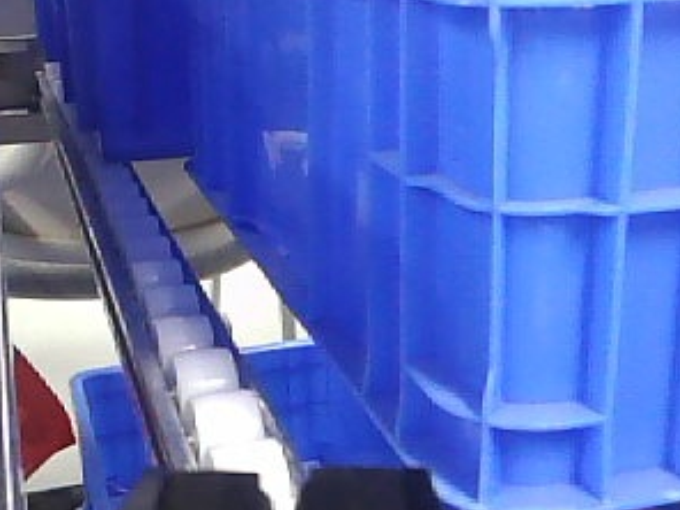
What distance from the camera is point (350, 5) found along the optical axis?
35.6 cm

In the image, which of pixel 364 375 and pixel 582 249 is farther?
pixel 364 375

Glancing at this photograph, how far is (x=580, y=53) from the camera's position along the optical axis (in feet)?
0.891

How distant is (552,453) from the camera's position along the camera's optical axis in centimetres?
30.3

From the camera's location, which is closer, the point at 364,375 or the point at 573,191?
the point at 573,191

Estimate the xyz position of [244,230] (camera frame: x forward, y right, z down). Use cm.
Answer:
(52.9, -4.4, -1.1)

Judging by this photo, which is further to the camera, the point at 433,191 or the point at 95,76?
the point at 95,76

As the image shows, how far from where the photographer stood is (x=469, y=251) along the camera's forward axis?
0.980ft

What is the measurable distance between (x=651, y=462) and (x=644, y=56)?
107mm

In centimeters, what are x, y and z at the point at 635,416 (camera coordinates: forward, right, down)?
(29.9, 7.5, 4.1)

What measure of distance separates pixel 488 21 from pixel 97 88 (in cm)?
44.7

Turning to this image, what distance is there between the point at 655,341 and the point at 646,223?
3.2 centimetres

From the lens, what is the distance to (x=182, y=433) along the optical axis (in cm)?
37.9

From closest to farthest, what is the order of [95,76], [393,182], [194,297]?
1. [393,182]
2. [194,297]
3. [95,76]

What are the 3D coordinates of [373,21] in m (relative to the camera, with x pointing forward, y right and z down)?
(0.329, 0.010, -0.067)

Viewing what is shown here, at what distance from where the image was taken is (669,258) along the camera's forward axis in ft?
0.937

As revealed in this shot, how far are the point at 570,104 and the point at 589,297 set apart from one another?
4.8 cm

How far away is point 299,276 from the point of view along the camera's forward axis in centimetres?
44.7

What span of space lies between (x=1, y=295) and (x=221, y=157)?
7.94 inches

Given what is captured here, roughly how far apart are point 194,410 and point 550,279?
0.141m

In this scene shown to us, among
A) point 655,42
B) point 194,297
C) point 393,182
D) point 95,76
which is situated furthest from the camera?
point 95,76

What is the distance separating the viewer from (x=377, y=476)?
0.107m

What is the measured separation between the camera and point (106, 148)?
0.695m
